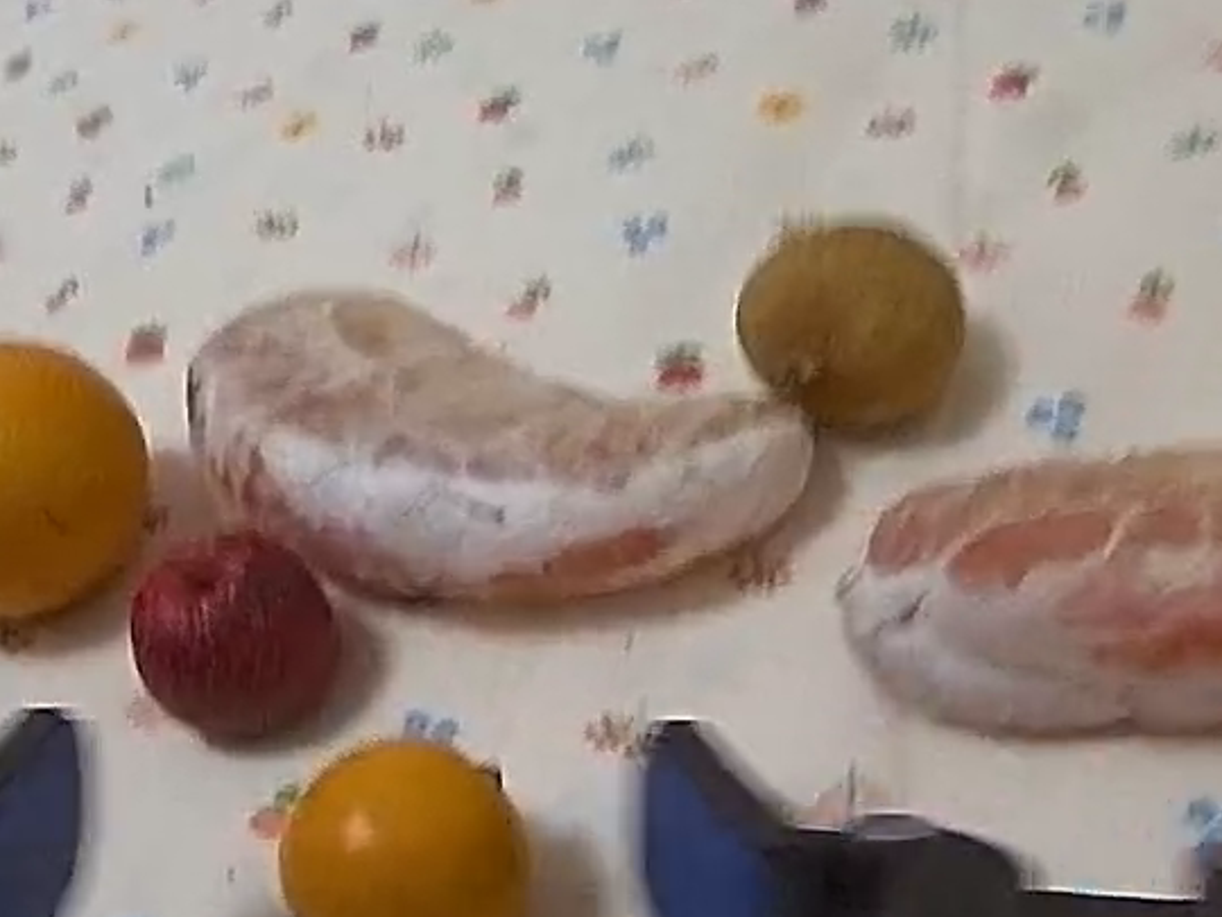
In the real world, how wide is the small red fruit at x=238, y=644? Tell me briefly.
Somewhere near 0.9 inches.
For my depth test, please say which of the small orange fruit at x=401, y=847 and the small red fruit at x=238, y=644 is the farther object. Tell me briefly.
Farther: the small red fruit
